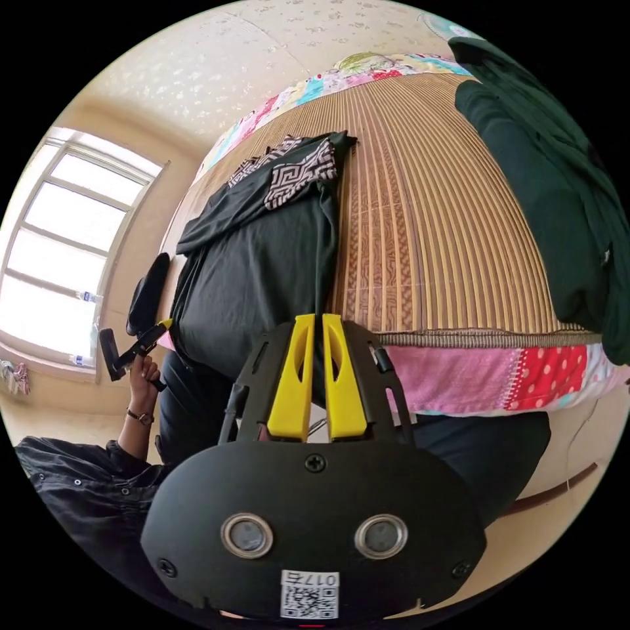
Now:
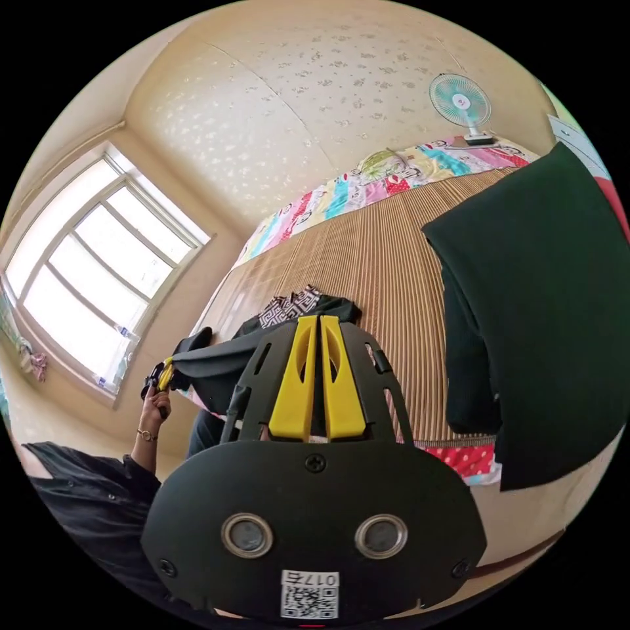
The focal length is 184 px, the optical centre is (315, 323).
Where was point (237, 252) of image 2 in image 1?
[193, 174]
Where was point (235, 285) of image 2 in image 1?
[191, 202]
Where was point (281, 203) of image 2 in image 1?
[242, 112]
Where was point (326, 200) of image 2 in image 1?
[296, 95]
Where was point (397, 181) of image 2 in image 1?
[385, 71]
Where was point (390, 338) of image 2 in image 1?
[417, 180]
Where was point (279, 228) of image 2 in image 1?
[240, 133]
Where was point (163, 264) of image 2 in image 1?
[116, 211]
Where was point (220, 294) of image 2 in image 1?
[177, 218]
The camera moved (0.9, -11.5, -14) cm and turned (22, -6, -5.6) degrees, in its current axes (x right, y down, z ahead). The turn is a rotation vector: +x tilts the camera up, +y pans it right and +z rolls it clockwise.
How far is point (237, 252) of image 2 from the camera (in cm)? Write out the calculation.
In image 1: (193, 174)
Lens distortion: too large to triangulate
Depth ≈ 186.8 cm
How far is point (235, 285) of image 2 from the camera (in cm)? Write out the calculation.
In image 1: (191, 202)
Lens distortion: too large to triangulate
Depth ≈ 106.7 cm
